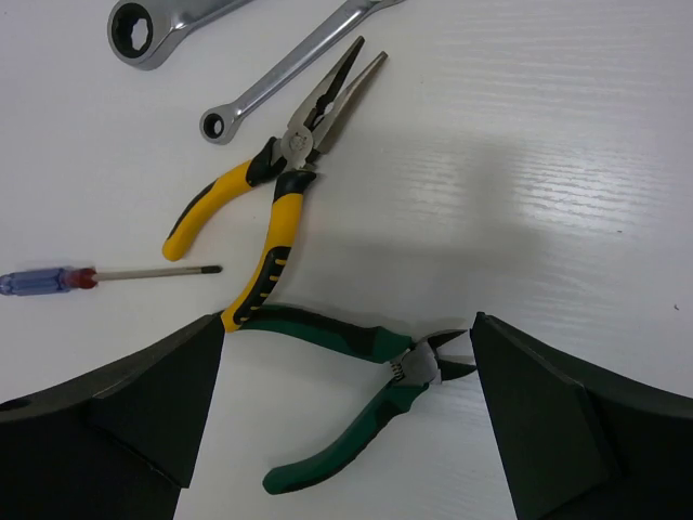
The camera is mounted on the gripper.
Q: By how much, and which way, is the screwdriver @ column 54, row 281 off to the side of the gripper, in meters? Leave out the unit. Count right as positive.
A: -0.19
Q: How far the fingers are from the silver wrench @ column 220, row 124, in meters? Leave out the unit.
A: 0.15
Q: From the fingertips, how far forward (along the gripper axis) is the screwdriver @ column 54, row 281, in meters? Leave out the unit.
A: 0.09
